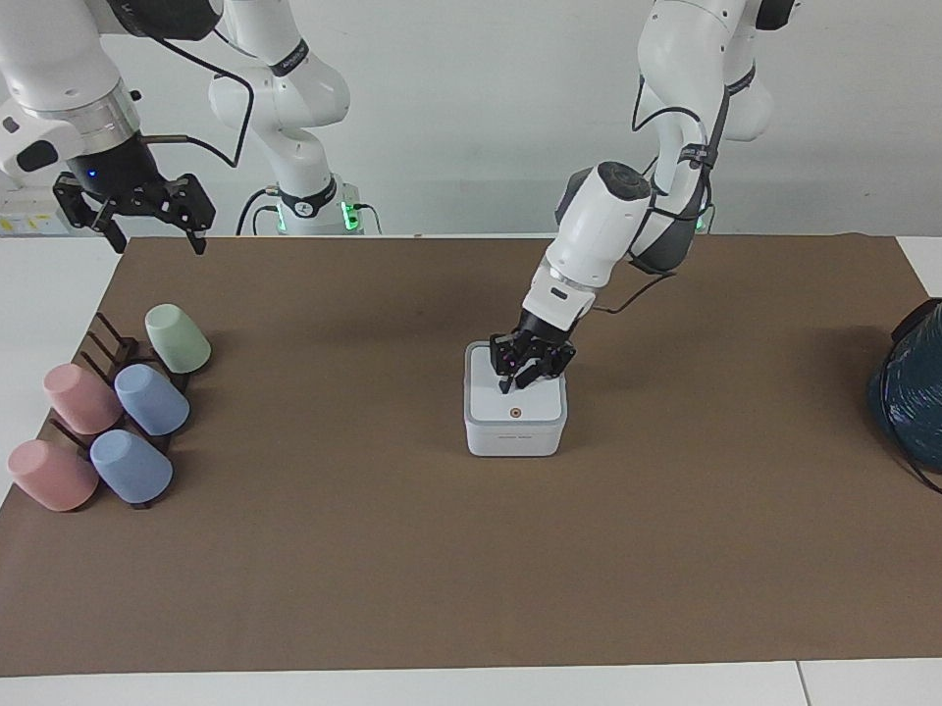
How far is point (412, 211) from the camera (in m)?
2.008
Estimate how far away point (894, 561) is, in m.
0.873
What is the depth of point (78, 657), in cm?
77.4
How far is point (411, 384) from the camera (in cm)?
102.7
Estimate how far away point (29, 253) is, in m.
1.181
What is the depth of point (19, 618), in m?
0.797
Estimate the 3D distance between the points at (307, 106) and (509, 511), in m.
0.804
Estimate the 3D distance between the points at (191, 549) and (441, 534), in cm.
35.4
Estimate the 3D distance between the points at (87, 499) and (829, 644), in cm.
106.4
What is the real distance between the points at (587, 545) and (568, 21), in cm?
128.8
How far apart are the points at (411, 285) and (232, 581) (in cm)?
59.0
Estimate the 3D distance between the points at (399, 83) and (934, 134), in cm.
161.2
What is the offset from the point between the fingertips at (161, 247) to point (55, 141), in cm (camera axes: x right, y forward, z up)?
1.2, -18.8, 6.0
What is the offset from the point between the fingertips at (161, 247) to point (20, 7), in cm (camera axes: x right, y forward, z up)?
4.4, -26.7, 13.4
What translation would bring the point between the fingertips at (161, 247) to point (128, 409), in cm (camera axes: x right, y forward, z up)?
-14.6, 17.2, -20.9
